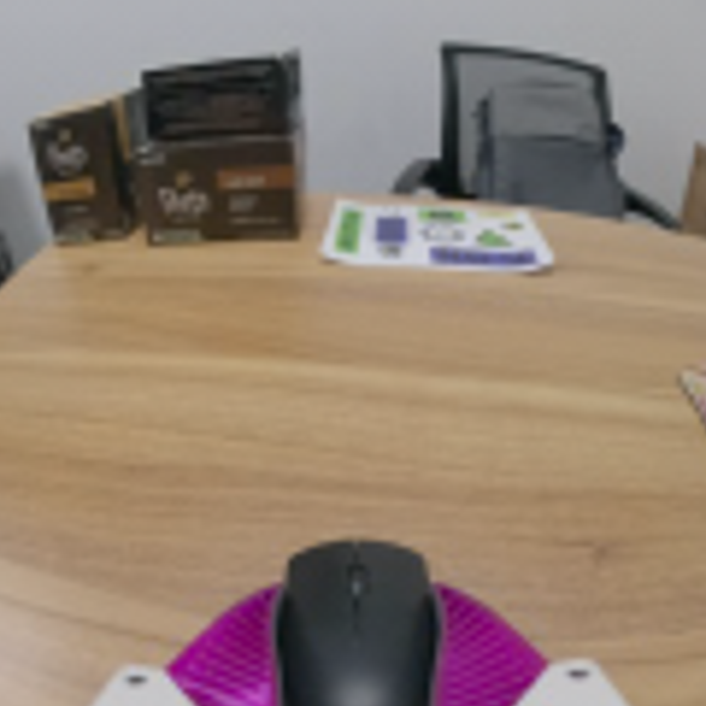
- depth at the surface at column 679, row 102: 127.3 cm.
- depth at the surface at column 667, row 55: 119.0 cm.
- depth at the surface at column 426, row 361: 32.0 cm.
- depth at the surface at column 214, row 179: 42.4 cm.
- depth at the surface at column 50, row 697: 14.8 cm.
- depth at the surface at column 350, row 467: 25.4 cm.
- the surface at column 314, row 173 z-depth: 162.8 cm.
